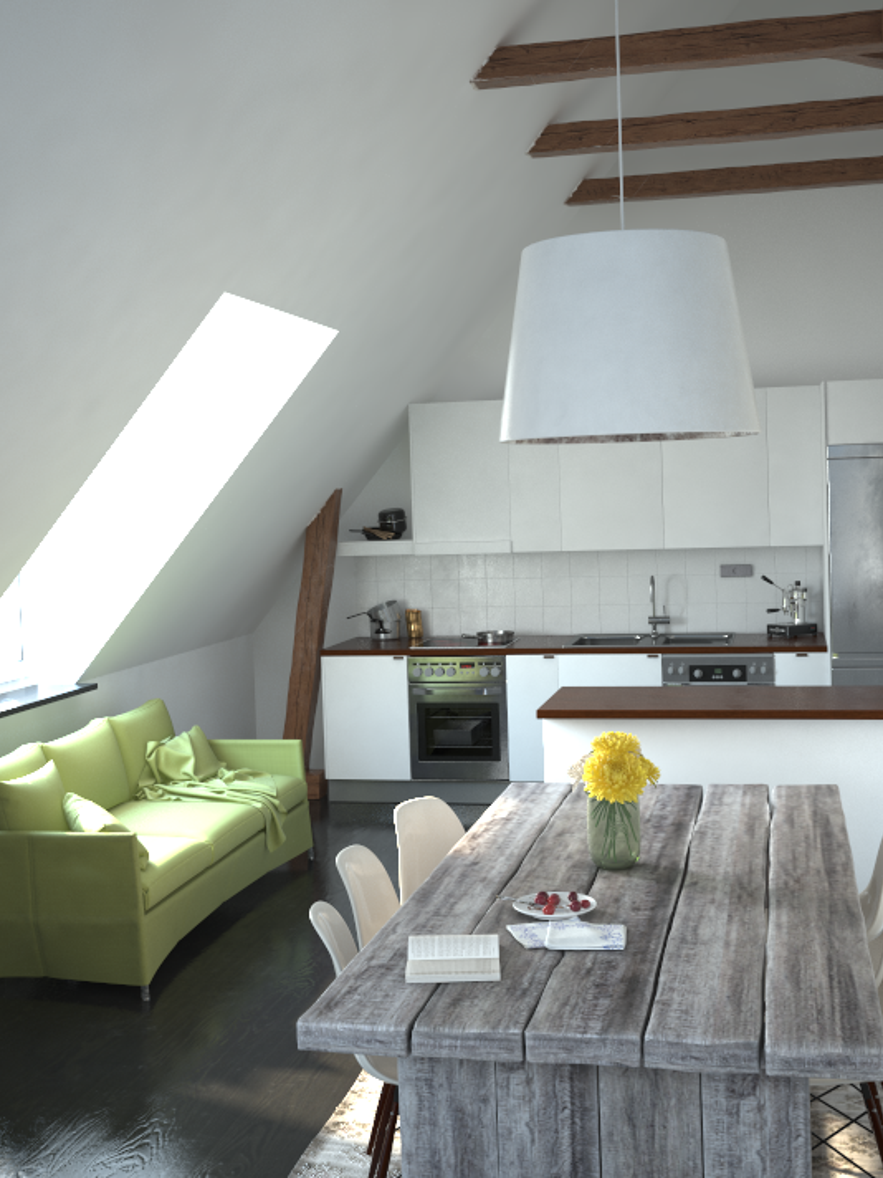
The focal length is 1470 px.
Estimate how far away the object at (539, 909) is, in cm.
360.1
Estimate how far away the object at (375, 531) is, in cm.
914.8
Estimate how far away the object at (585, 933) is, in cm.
338.2
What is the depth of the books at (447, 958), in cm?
323.6
